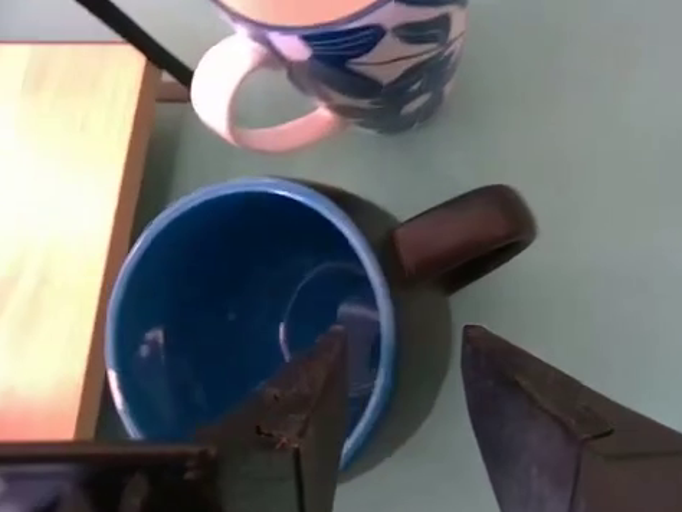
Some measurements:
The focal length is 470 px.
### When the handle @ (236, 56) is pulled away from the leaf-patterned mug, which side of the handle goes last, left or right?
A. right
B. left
A

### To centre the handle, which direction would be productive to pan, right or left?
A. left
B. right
A

